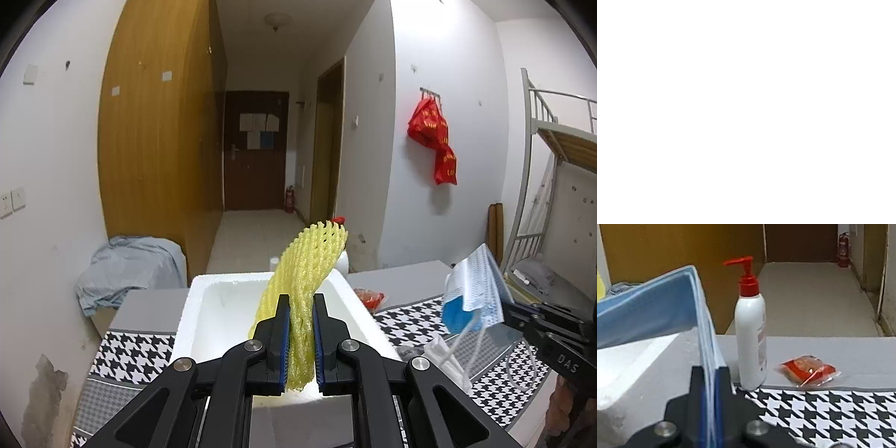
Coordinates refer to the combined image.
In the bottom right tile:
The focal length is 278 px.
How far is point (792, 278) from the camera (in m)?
3.158
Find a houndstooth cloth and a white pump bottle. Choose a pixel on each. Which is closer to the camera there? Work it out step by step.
Houndstooth cloth: at (844, 415), depth ≈ 32.6 cm
White pump bottle: at (750, 338), depth ≈ 37.8 cm
Compare the depths: 32.6 < 37.8
Answer: houndstooth cloth
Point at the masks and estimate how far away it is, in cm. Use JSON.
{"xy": [636, 315], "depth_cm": 12.9}
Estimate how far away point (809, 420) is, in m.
0.333
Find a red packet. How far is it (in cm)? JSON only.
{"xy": [808, 367], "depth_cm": 40.3}
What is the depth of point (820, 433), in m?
0.308
